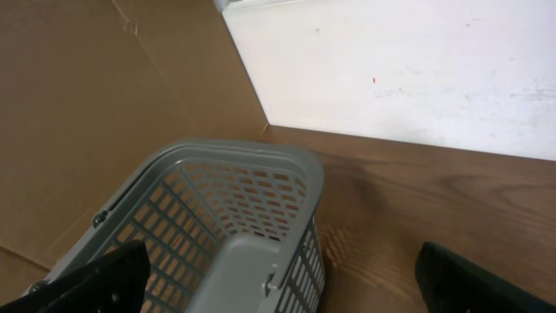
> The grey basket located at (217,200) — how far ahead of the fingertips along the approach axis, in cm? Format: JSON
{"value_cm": 36.1}
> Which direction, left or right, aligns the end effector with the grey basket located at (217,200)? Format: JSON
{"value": "left"}
